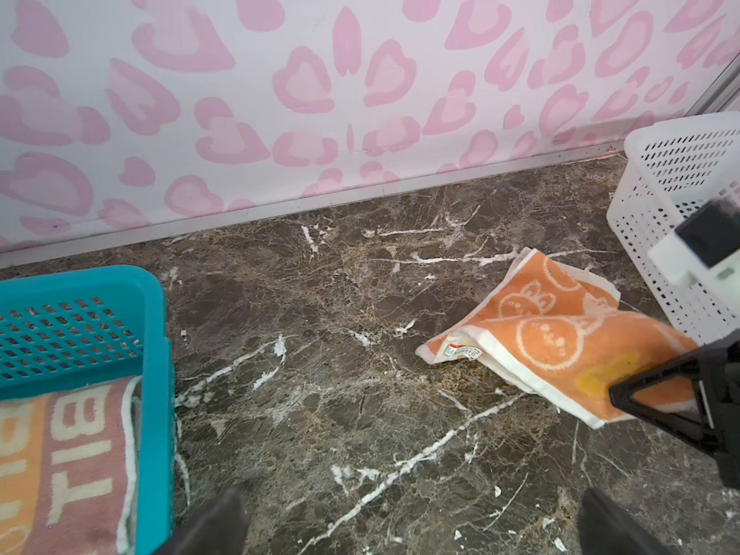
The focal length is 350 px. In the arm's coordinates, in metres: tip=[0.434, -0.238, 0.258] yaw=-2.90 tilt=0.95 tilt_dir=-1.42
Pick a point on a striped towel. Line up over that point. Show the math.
Striped towel: at (30, 466)
Where the gripper would land: (369, 506)
Error right in the picture ≈ -0.255 m
Error up in the picture ≈ 0.027 m
Picture right, in the arm's axes = (cos(yaw), sin(yaw)) = (cos(-2.90), sin(-2.90)) = (-0.971, -0.239)
Picture up, in the arm's axes = (-sin(yaw), cos(yaw)) = (0.239, -0.971)
Move = error right × picture right + error up × picture up = -0.255 × (-0.971, -0.239) + 0.027 × (0.239, -0.971) = (0.254, 0.035) m
Target = tip + move = (0.434, -0.238) + (0.254, 0.035) = (0.688, -0.203) m
Length of the move = √(0.254² + 0.035²) = 0.256 m
Lined up to begin with (within 0.02 m)? 0.256 ≥ 0.02, so no
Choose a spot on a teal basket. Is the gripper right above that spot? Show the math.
Teal basket: at (26, 337)
Where the gripper would land: (369, 506)
Error right in the picture ≈ -0.279 m
Error up in the picture ≈ 0.114 m
Picture right, in the arm's axes = (cos(yaw), sin(yaw)) = (cos(-2.90), sin(-2.90)) = (-0.971, -0.239)
Picture up, in the arm's axes = (-sin(yaw), cos(yaw)) = (0.239, -0.971)
Move = error right × picture right + error up × picture up = -0.279 × (-0.971, -0.239) + 0.114 × (0.239, -0.971) = (0.298, -0.044) m
Target = tip + move = (0.434, -0.238) + (0.298, -0.044) = (0.732, -0.282) m
Length of the move = √(0.298² + (-0.044)²) = 0.301 m
Lined up (within 0.02 m)? 0.301 ≥ 0.02, so no
